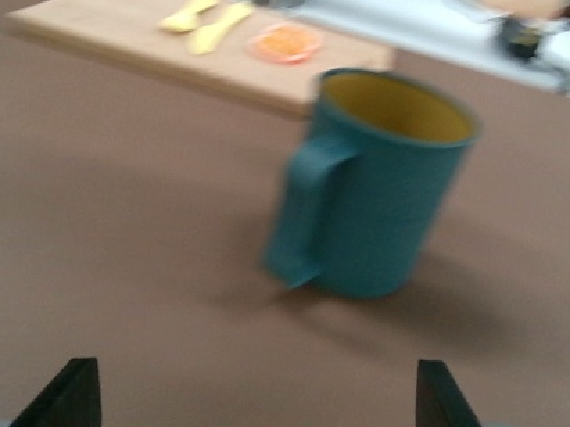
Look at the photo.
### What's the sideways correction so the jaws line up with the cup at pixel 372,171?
right by 46 millimetres

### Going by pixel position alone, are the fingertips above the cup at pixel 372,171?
no

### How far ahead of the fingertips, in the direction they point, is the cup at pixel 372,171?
83 millimetres

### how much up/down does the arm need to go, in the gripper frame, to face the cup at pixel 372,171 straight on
up by 63 millimetres

